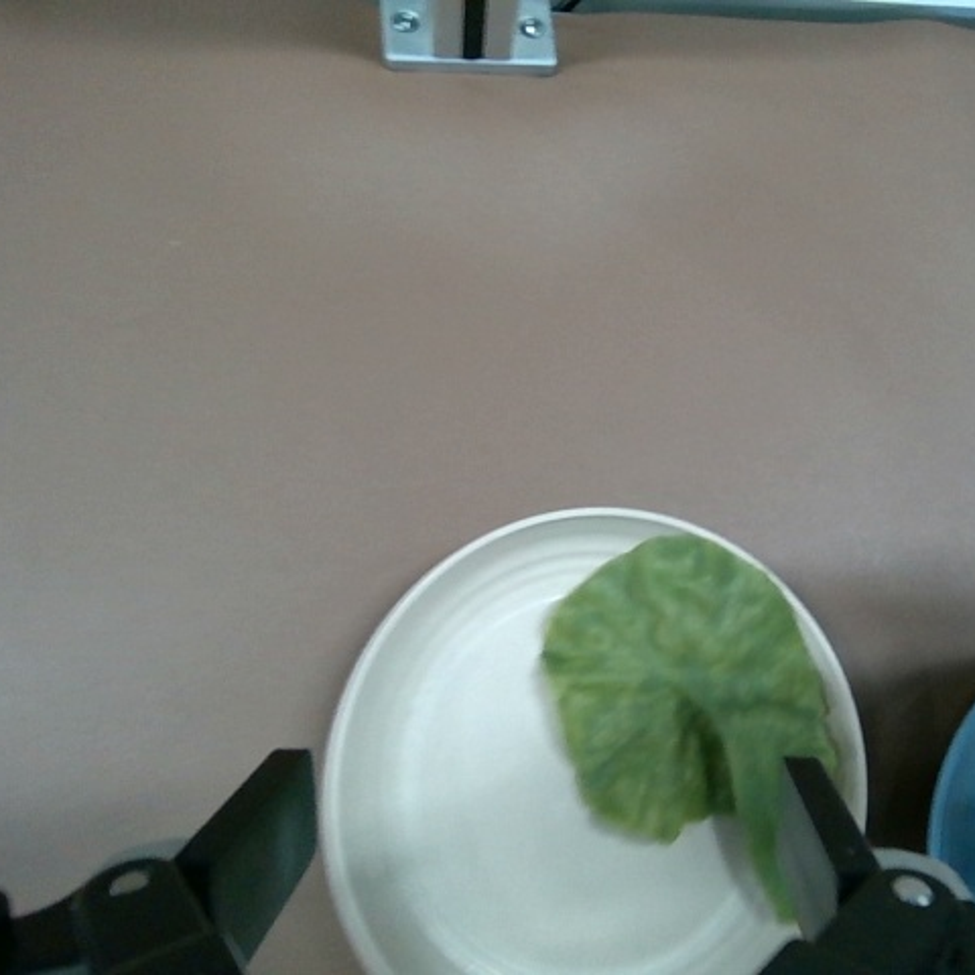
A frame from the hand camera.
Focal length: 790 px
- Estimate how far the lettuce @ (691, 687) sits to the left or right of the gripper tips. (in centimetres)
- right 4.7 cm
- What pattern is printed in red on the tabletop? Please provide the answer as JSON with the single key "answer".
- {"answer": "There is no red printed pattern; the tabletop is a plain brownish surface."}
- Along the gripper's pointing direction, how far is the fingertip plane from the lettuce @ (691, 687) (centimetres)?
- 14.1 cm
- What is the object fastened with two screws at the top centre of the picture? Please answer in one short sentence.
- It is a silver metal bracket.
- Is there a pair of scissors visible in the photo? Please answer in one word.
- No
